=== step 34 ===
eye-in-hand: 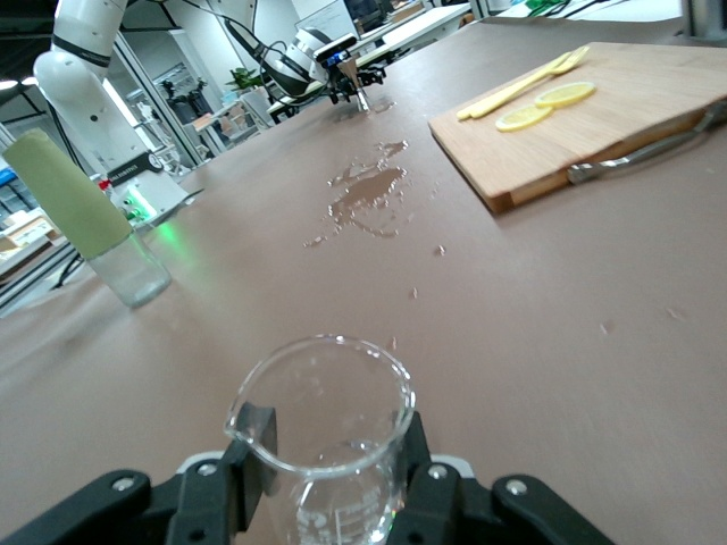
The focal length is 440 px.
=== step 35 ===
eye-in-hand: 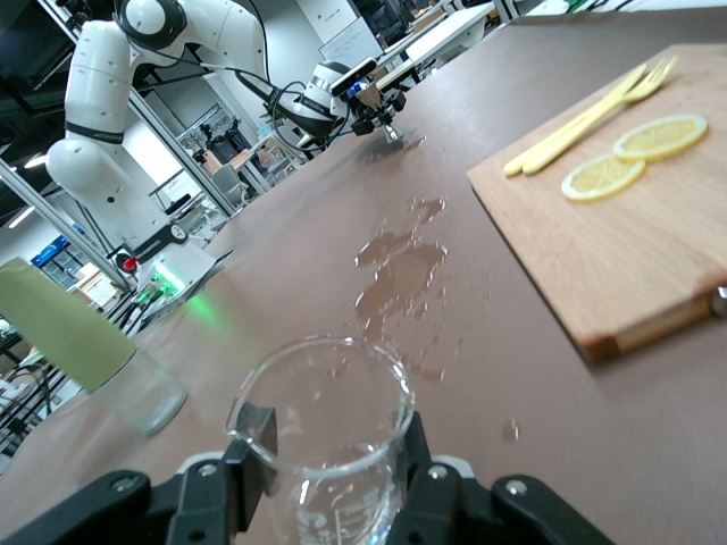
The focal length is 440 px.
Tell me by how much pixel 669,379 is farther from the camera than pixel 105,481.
9.0 centimeters
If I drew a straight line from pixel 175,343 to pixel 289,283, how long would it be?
26.9 centimeters
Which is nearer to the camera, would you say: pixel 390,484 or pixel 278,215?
Pixel 390,484
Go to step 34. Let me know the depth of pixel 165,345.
44.2 centimeters
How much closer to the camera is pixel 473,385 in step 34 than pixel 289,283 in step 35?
42.2 centimeters
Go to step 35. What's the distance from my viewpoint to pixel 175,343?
75.9 centimeters
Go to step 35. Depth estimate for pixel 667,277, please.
22.3 centimeters
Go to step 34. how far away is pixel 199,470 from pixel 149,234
99.5 centimeters
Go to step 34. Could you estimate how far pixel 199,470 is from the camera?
11.6 centimeters
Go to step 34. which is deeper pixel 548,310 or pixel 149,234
Pixel 149,234
